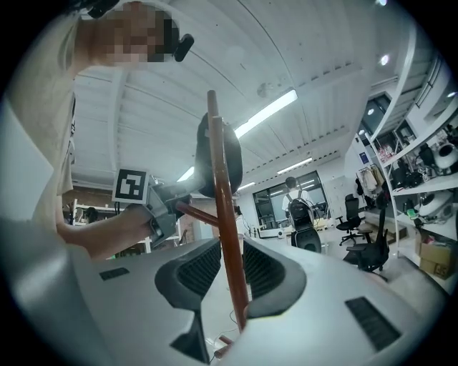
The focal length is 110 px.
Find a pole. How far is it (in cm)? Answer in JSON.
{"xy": [223, 215], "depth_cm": 18.5}
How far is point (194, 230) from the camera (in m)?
3.959
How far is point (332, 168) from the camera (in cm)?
342.9
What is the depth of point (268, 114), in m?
1.263
